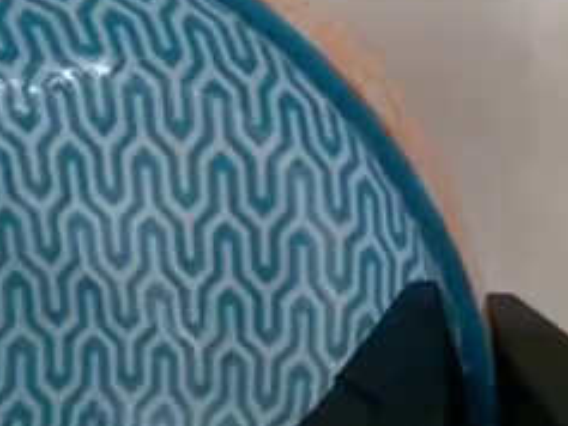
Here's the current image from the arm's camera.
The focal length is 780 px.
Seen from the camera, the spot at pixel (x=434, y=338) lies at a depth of 8.4cm.
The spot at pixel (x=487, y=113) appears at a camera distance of 16.7cm.
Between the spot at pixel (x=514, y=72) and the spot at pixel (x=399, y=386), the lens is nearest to the spot at pixel (x=399, y=386).
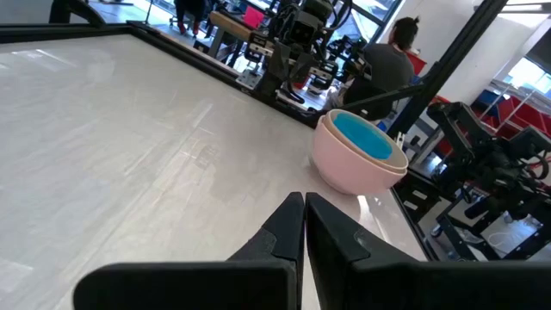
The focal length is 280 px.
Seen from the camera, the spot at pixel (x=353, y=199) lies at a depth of 54.9cm.
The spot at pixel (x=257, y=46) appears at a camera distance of 56.0cm.
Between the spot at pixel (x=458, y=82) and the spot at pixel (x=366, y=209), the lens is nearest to the spot at pixel (x=366, y=209).
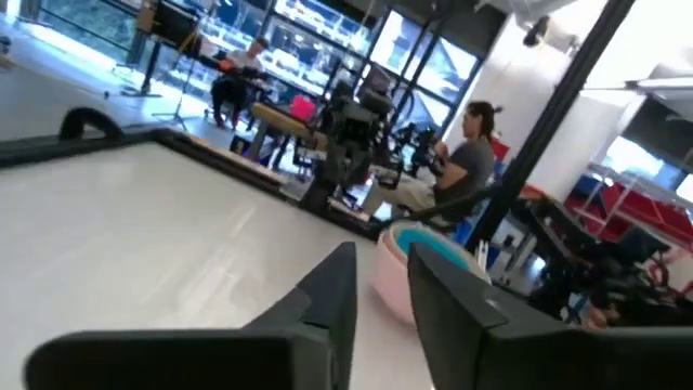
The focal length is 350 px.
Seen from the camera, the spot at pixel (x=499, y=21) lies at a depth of 399.1cm.
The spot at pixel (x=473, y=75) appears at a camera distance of 409.0cm.
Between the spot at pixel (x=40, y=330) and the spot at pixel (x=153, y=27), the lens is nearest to the spot at pixel (x=40, y=330).
